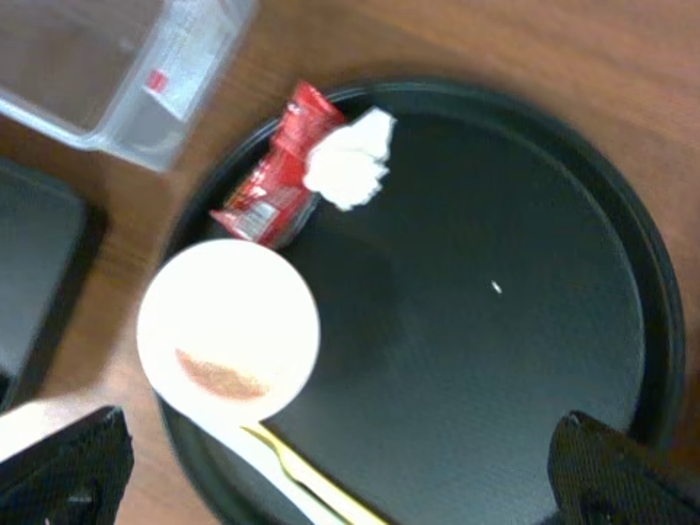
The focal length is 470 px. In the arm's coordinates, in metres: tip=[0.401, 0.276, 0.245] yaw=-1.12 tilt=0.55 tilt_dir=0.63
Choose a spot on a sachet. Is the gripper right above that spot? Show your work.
Sachet: pixel (279, 184)
Spot straight below the gripper: (380, 349)
Error right in the picture ≈ -0.073 m
Error up in the picture ≈ 0.120 m
Picture right, in the arm's axes = (cos(yaw), sin(yaw)) = (cos(-1.12), sin(-1.12)) = (0.436, -0.900)
Picture up, in the arm's axes = (-sin(yaw), cos(yaw)) = (0.900, 0.436)
Move = error right · picture right + error up · picture up = -0.073 · (0.436, -0.900) + 0.120 · (0.900, 0.436) = (0.076, 0.118) m
Target = tip + move = (0.401, 0.276) + (0.076, 0.118) = (0.477, 0.394) m
Distance to move = √(0.076² + 0.118²) = 0.140 m
Lined up (within 0.02 m)? 0.140 ≥ 0.02, so no
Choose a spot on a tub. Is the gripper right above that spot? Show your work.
Tub: pixel (69, 59)
Spot straight below the gripper: (380, 349)
Error right in the picture ≈ -0.263 m
Error up in the picture ≈ 0.241 m
Picture right, in the arm's axes = (cos(yaw), sin(yaw)) = (cos(-1.12), sin(-1.12)) = (0.436, -0.900)
Picture up, in the arm's axes = (-sin(yaw), cos(yaw)) = (0.900, 0.436)
Move = error right · picture right + error up · picture up = -0.263 · (0.436, -0.900) + 0.241 · (0.900, 0.436) = (0.102, 0.342) m
Target = tip + move = (0.401, 0.276) + (0.102, 0.342) = (0.503, 0.618) m
Distance to move = √(0.102² + 0.342²) = 0.357 m
Lined up (within 0.02 m)? 0.357 ≥ 0.02, so no
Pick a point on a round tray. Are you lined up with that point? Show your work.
Round tray: pixel (518, 292)
Spot straight below the gripper: (380, 349)
Error right in the picture ≈ 0.098 m
Error up in the picture ≈ 0.042 m
Picture right, in the arm's axes = (cos(yaw), sin(yaw)) = (cos(-1.12), sin(-1.12)) = (0.436, -0.900)
Picture up, in the arm's axes = (-sin(yaw), cos(yaw)) = (0.900, 0.436)
Move = error right · picture right + error up · picture up = 0.098 · (0.436, -0.900) + 0.042 · (0.900, 0.436) = (0.081, -0.070) m
Target = tip + move = (0.401, 0.276) + (0.081, -0.070) = (0.482, 0.206) m
Distance to move = √(0.081² + (-0.070)²) = 0.107 m
Lined up (within 0.02 m)? 0.107 ≥ 0.02, so no
